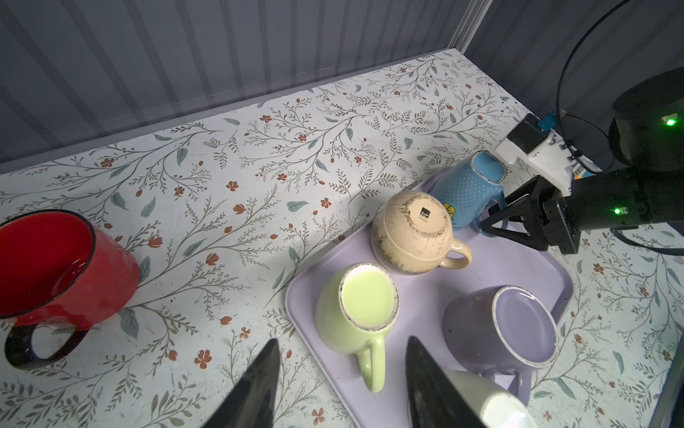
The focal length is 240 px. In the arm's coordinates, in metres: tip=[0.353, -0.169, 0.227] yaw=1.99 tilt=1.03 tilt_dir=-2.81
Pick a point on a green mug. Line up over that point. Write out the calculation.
Green mug: at (357, 306)
Spot straight below the gripper: (314, 368)
Gap right in the picture: about 0.031 m
Gap up in the picture: about 0.040 m
Picture right, in the arm's axes = (cos(yaw), sin(yaw)) = (cos(1.99), sin(1.99)) = (-0.407, 0.913)
Picture up, in the arm's axes = (-sin(yaw), cos(yaw)) = (-0.913, -0.407)
Move = gap right * picture right + gap up * picture up = 0.031 * (-0.407, 0.913) + 0.040 * (-0.913, -0.407) = (-0.049, 0.012) m
Target = tip + move = (0.353, -0.169) + (-0.049, 0.012) = (0.304, -0.157) m
Length of the move = sqrt((-0.049)^2 + 0.012^2) = 0.050 m
Lined up before the move (within 0.02 m)? 0.050 >= 0.02, so no
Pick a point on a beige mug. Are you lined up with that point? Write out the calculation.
Beige mug: at (412, 234)
Spot straight below the gripper: (314, 368)
Gap right in the picture: about 0.100 m
Gap up in the picture: about 0.120 m
Picture right, in the arm's axes = (cos(yaw), sin(yaw)) = (cos(1.99), sin(1.99)) = (-0.407, 0.913)
Picture up, in the arm's axes = (-sin(yaw), cos(yaw)) = (-0.913, -0.407)
Move = gap right * picture right + gap up * picture up = 0.100 * (-0.407, 0.913) + 0.120 * (-0.913, -0.407) = (-0.150, 0.042) m
Target = tip + move = (0.353, -0.169) + (-0.150, 0.042) = (0.203, -0.127) m
Length of the move = sqrt((-0.150)^2 + 0.042^2) = 0.156 m
Lined up (within 0.02 m)? 0.156 >= 0.02, so no
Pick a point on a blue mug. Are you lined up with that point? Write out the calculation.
Blue mug: at (466, 189)
Spot straight below the gripper: (314, 368)
Gap right in the picture: about 0.195 m
Gap up in the picture: about 0.194 m
Picture right, in the arm's axes = (cos(yaw), sin(yaw)) = (cos(1.99), sin(1.99)) = (-0.407, 0.913)
Picture up, in the arm's axes = (-sin(yaw), cos(yaw)) = (-0.913, -0.407)
Move = gap right * picture right + gap up * picture up = 0.195 * (-0.407, 0.913) + 0.194 * (-0.913, -0.407) = (-0.256, 0.099) m
Target = tip + move = (0.353, -0.169) + (-0.256, 0.099) = (0.097, -0.070) m
Length of the move = sqrt((-0.256)^2 + 0.099^2) = 0.274 m
Lined up (within 0.02 m)? 0.274 >= 0.02, so no
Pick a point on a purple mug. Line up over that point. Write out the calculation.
Purple mug: at (499, 330)
Spot straight below the gripper: (314, 368)
Gap right in the picture: about 0.181 m
Gap up in the picture: about 0.027 m
Picture right, in the arm's axes = (cos(yaw), sin(yaw)) = (cos(1.99), sin(1.99)) = (-0.407, 0.913)
Picture up, in the arm's axes = (-sin(yaw), cos(yaw)) = (-0.913, -0.407)
Move = gap right * picture right + gap up * picture up = 0.181 * (-0.407, 0.913) + 0.027 * (-0.913, -0.407) = (-0.098, 0.154) m
Target = tip + move = (0.353, -0.169) + (-0.098, 0.154) = (0.255, -0.015) m
Length of the move = sqrt((-0.098)^2 + 0.154^2) = 0.183 m
Lined up before the move (within 0.02 m)? 0.183 >= 0.02, so no
